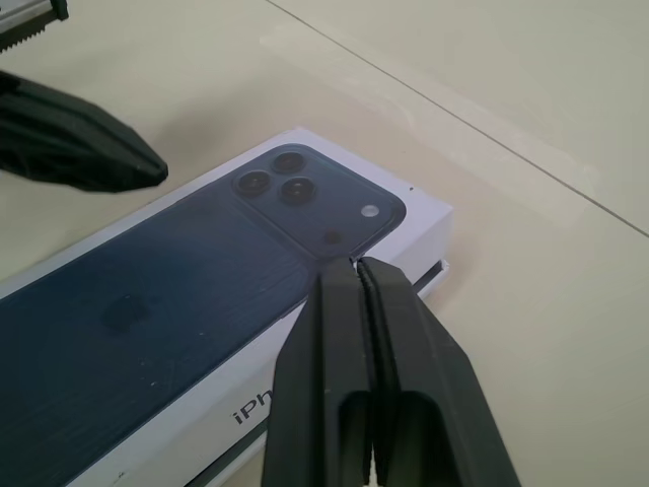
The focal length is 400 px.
Seen from the camera, which is farther off, pixel (474, 398) or pixel (223, 378)? pixel (223, 378)
How far away from the viewer does pixel (404, 98) sit? (Unit: inches) 10.2
Range to pixel (344, 294)? (Unit: inches) 2.9
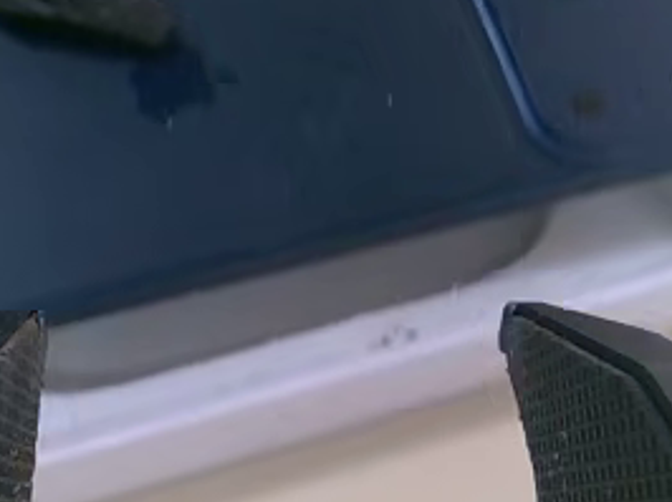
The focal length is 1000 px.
Seen from the camera, which is farther off, pixel (6, 56) or pixel (569, 384)? pixel (6, 56)
How far away from the viewer does pixel (587, 140) sit? (Unit: inches) 7.3
Range to pixel (175, 11)? (Unit: inches) 7.3
